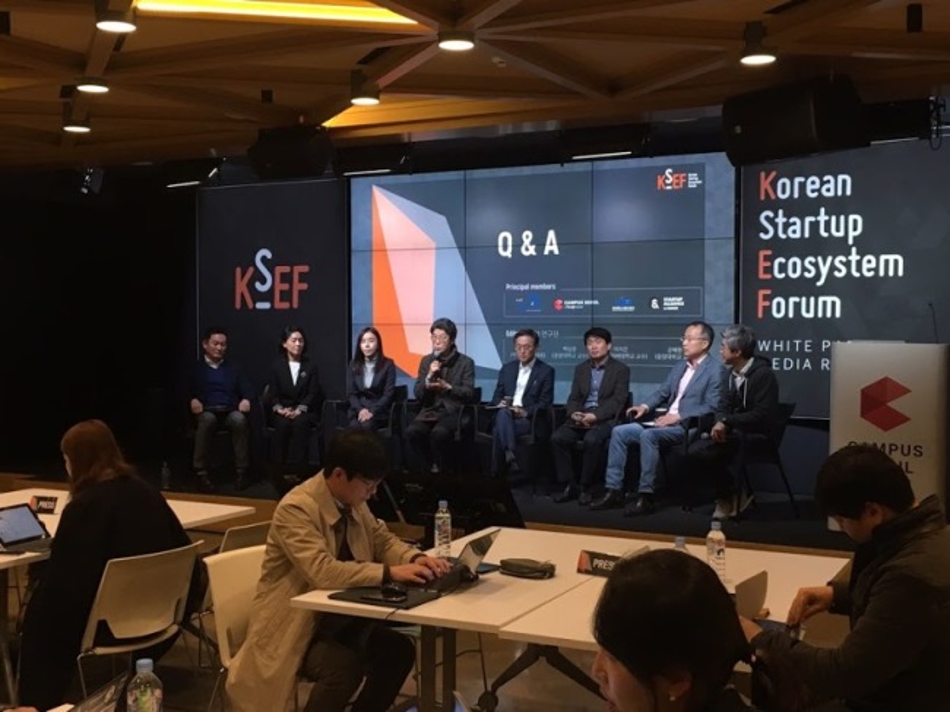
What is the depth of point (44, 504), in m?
4.996
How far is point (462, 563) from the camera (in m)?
3.439
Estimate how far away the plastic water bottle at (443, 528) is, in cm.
385.0
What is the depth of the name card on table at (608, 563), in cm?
364.5
